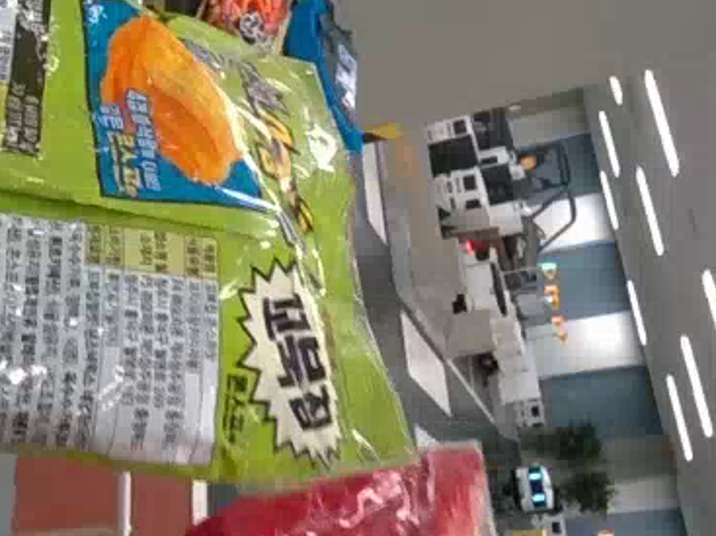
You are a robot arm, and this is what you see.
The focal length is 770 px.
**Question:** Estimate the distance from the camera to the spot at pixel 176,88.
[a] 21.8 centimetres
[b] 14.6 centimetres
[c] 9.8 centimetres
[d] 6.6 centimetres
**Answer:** [a]

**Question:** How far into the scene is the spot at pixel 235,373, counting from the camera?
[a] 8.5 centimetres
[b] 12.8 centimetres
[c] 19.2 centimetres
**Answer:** [c]

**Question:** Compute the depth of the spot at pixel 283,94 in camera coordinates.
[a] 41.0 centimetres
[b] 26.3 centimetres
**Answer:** [b]

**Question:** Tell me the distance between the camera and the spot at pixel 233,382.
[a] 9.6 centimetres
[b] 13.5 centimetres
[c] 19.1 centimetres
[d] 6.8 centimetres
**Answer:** [c]

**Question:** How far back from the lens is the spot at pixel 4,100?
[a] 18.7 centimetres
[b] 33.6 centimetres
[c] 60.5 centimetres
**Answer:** [a]

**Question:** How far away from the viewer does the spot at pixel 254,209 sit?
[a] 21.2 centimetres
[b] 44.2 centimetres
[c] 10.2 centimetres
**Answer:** [a]

